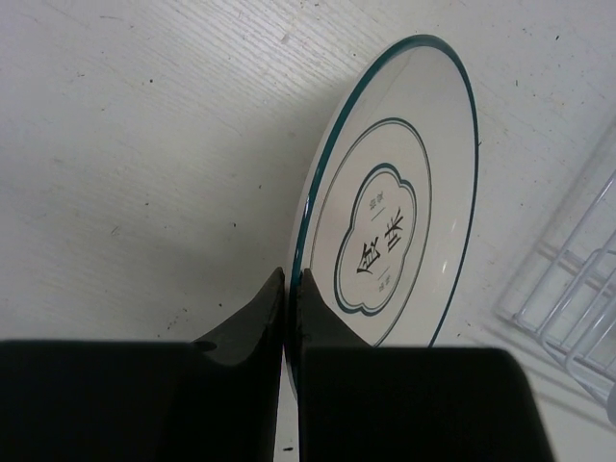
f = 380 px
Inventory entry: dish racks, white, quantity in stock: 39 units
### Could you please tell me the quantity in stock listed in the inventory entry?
39 units

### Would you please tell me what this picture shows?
A black gripper holds a white plate with a dark teal rim and printed characters above a pale, wood-grained surface, with part of a white rack at the right.

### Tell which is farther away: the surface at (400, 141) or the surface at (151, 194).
The surface at (151, 194)

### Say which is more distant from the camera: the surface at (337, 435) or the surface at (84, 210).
The surface at (84, 210)

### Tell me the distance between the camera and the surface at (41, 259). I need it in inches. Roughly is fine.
9 in

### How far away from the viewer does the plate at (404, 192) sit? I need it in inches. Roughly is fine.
8 in

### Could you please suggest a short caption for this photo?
Gripper holding a plate

